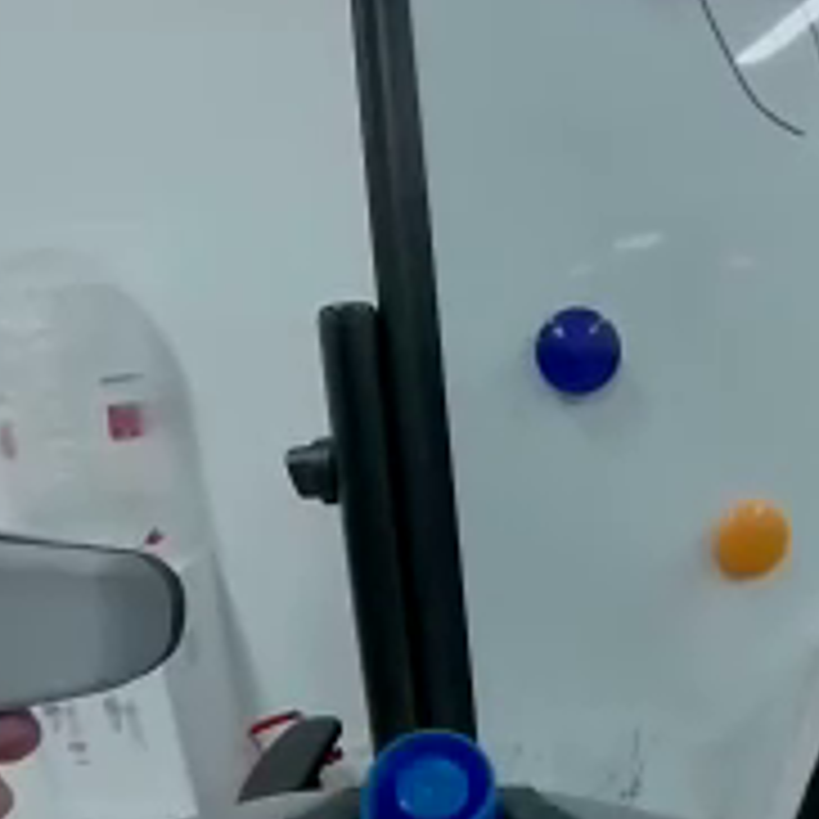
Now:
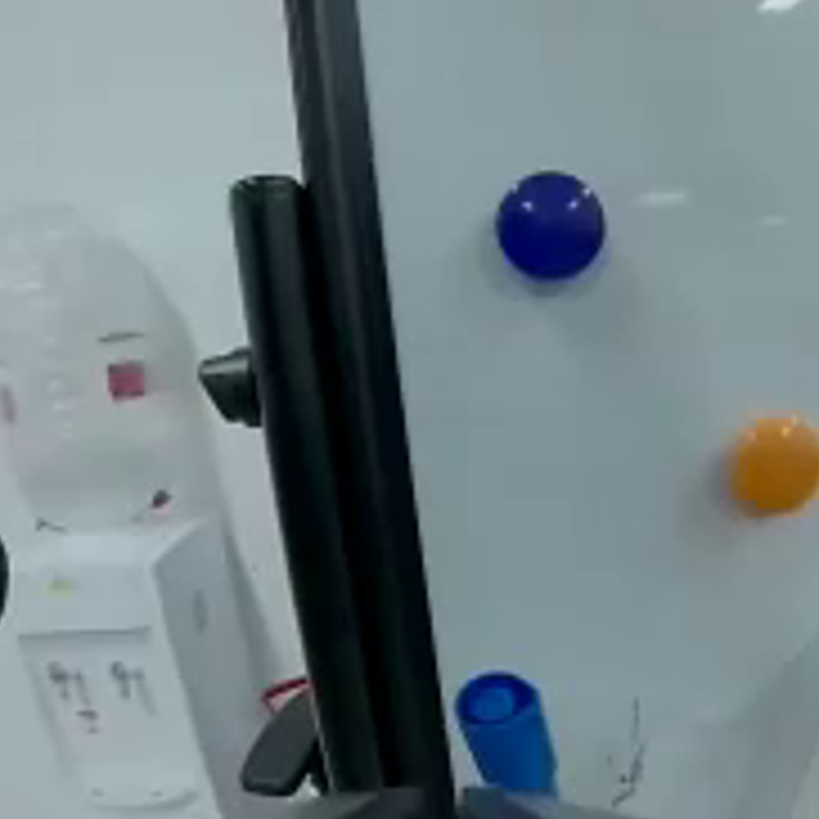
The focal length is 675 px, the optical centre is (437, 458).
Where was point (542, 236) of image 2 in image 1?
[571, 358]
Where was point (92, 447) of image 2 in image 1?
[89, 485]
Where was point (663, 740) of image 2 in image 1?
[658, 760]
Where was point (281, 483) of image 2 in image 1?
[353, 556]
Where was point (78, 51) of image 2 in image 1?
[84, 95]
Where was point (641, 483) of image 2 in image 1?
[643, 554]
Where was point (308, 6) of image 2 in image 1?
[382, 156]
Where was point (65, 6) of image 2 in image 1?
[72, 50]
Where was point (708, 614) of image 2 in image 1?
[696, 659]
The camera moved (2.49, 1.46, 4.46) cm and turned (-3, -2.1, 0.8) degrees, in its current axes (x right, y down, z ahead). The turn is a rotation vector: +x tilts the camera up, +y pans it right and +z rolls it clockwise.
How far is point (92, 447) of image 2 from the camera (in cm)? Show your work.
Same point in image 1: (89, 485)
Lens distortion: too large to triangulate
Estimated depth ≈ 100.5 cm
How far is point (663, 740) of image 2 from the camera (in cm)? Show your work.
Same point in image 1: (658, 760)
Lens distortion: too large to triangulate
Estimated depth ≈ 21.5 cm
